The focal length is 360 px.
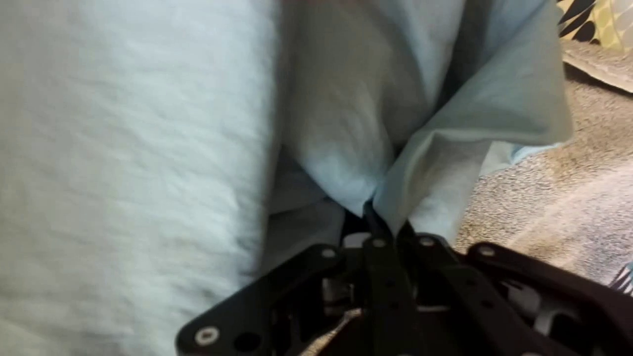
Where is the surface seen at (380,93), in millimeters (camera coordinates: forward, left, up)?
(144, -24, 35)

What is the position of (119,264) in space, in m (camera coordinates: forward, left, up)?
(0.122, 0.067, -0.028)

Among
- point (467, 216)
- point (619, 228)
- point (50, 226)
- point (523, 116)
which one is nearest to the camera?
point (50, 226)

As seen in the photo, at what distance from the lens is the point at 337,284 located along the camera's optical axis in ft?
0.395

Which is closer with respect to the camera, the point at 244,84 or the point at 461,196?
the point at 244,84

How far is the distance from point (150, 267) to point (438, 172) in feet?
0.395

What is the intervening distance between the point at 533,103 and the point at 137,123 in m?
0.142

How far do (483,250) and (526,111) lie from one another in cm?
5.9

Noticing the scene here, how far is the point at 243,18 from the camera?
0.103 m

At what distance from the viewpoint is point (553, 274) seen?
0.107 meters

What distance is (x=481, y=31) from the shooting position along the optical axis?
6.50 inches

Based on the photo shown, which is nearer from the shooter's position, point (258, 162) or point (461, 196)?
point (258, 162)

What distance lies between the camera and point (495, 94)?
0.146m

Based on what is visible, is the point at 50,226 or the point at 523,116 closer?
the point at 50,226

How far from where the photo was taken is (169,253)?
0.124 meters

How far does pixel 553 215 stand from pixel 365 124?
255 millimetres

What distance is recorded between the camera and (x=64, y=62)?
9.9cm

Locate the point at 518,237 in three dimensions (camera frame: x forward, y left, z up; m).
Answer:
(0.293, -0.161, -0.046)

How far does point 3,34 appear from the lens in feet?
0.301

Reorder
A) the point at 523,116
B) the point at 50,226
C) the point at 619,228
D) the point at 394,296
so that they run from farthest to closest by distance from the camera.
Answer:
the point at 619,228 → the point at 523,116 → the point at 50,226 → the point at 394,296

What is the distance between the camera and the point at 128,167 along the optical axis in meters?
0.115

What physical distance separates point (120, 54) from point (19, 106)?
0.030 metres

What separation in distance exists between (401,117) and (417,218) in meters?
0.048
